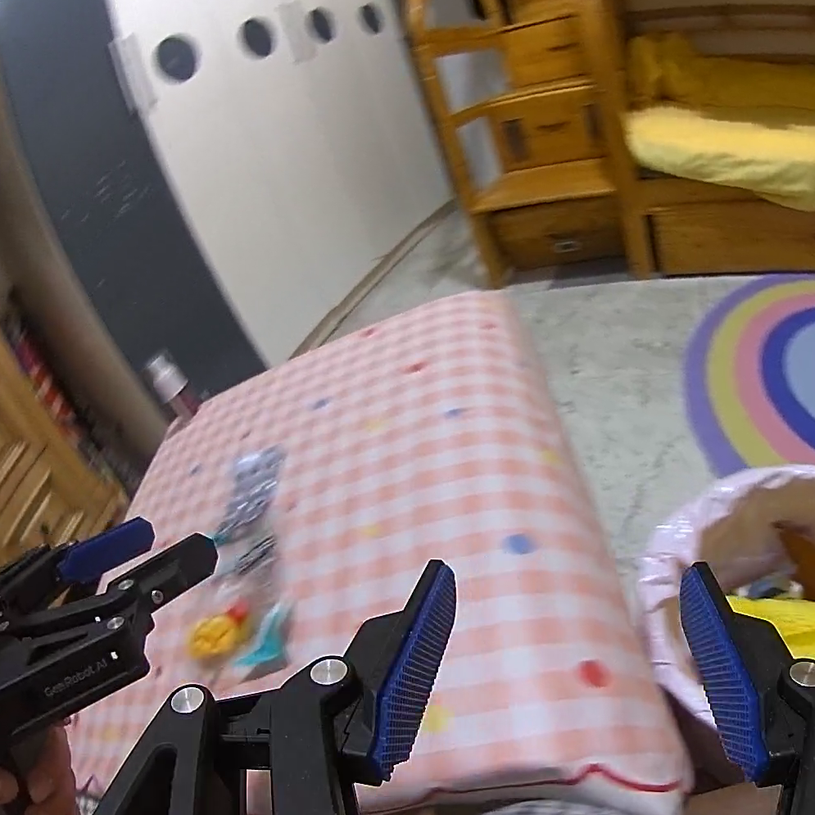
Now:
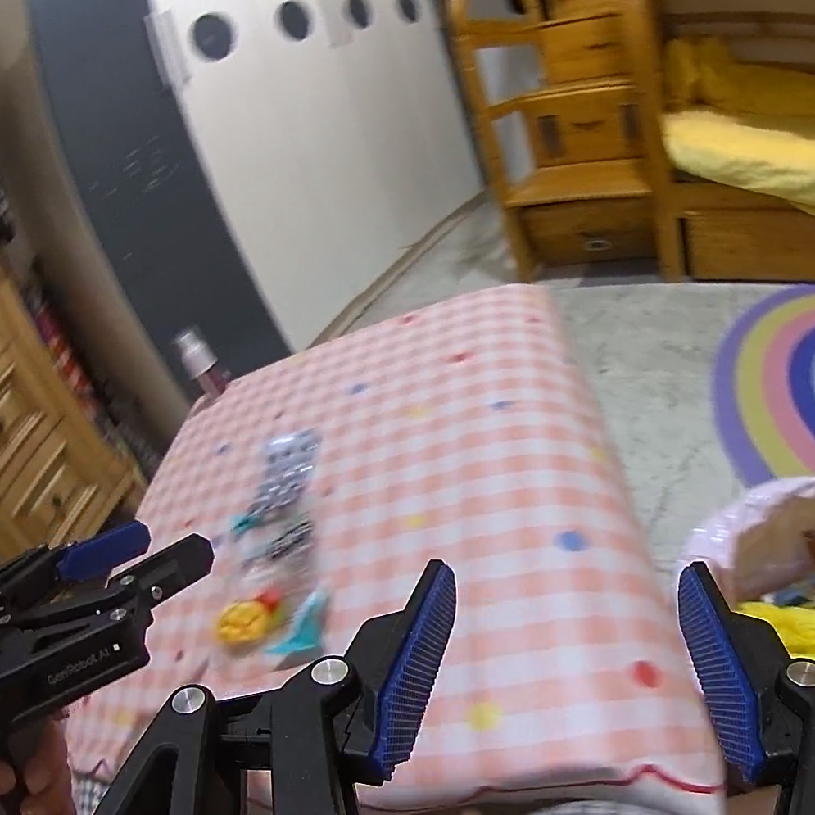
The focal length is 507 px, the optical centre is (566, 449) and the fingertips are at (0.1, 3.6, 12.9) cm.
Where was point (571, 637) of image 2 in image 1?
[517, 639]
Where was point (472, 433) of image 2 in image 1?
[425, 442]
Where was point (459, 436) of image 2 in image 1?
[412, 446]
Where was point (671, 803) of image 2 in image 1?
[621, 802]
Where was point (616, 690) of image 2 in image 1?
[563, 690]
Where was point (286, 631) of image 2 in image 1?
[253, 643]
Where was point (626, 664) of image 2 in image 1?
[573, 664]
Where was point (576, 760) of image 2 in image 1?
[523, 761]
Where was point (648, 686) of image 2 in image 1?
[595, 686]
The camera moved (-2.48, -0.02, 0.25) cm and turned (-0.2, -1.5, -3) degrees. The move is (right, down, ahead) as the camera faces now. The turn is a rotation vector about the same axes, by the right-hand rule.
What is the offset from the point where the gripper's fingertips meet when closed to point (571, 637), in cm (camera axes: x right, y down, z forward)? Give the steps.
Same point in image 1: (517, 639)
Lens distortion: too large to triangulate
Estimated depth ≈ 22.9 cm
Right of the camera ≈ 0.2 cm
Down from the camera ≈ 8.9 cm
Offset = (right, down, depth) − fingertips = (0.2, 8.9, 22.9) − (0.1, 3.6, 12.9) = (0.1, 5.3, 10.0) cm
Between the fingers? no
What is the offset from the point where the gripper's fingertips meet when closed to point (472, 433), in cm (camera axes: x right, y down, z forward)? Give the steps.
Same point in image 1: (425, 442)
Lens distortion: too large to triangulate
Estimated depth ≈ 34.9 cm
Right of the camera = (x − centre x) × depth / focal length = (472 − 566) × 34.9 / 507 = -6.5 cm
Down from the camera = (y − centre y) × depth / focal length = (433 − 449) × 34.9 / 507 = -1.1 cm
Offset = (right, down, depth) − fingertips = (-6.5, -1.1, 34.9) − (0.1, 3.6, 12.9) = (-6.6, -4.7, 22.0) cm
Between the fingers? no
